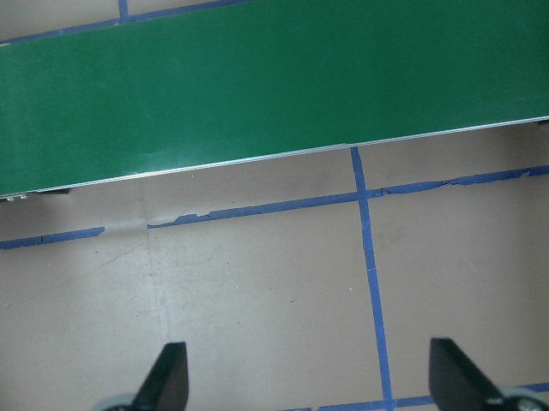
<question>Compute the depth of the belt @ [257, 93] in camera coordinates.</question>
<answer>About 15.0 inches.</answer>
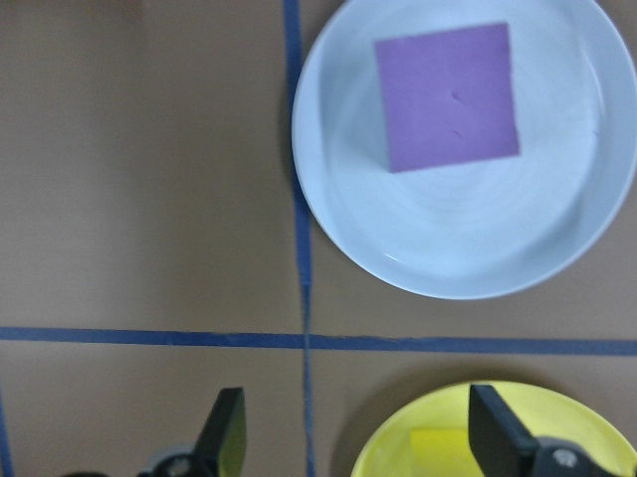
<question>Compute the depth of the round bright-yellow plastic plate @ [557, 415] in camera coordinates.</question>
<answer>About 11.6 inches.</answer>
